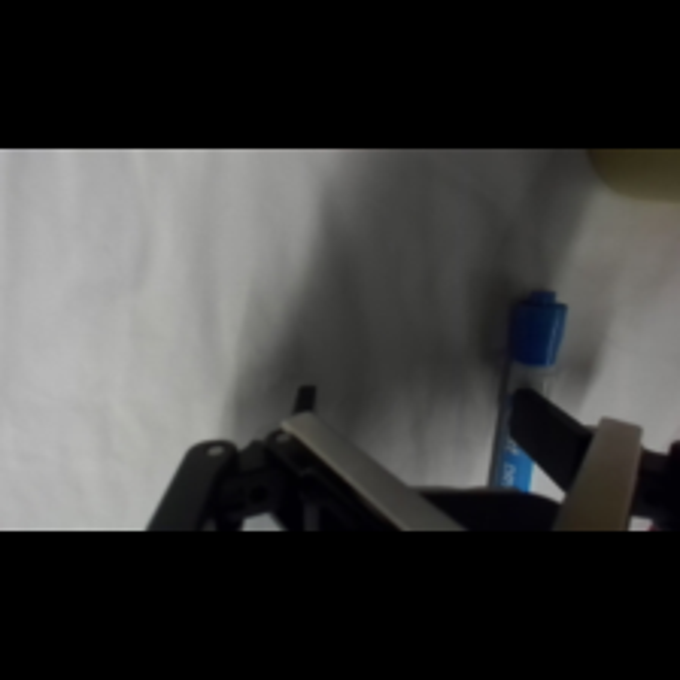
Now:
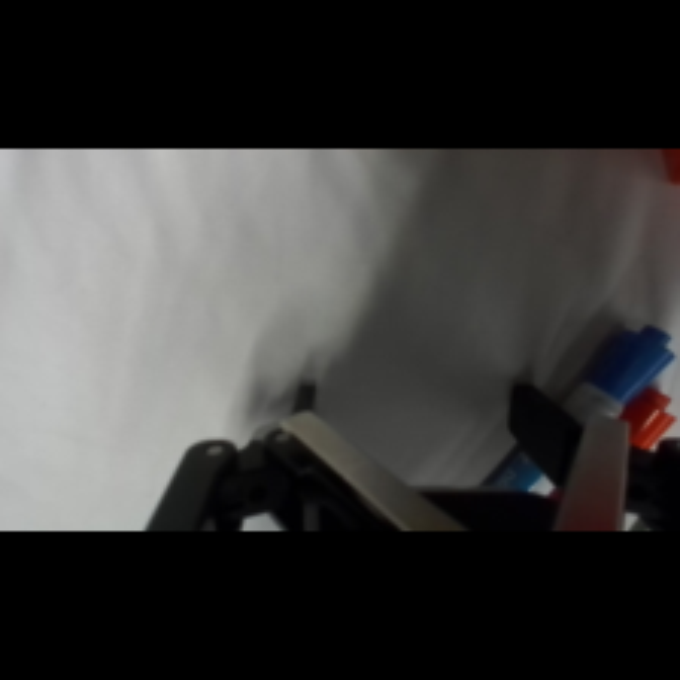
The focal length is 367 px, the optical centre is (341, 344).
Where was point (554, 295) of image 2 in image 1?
out of view
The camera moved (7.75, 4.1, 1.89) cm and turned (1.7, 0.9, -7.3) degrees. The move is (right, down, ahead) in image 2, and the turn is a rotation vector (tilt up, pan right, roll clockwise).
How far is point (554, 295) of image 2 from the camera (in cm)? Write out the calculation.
Same point in image 1: out of view, so can't triangulate
Estimated depth ≈ 14.2 cm
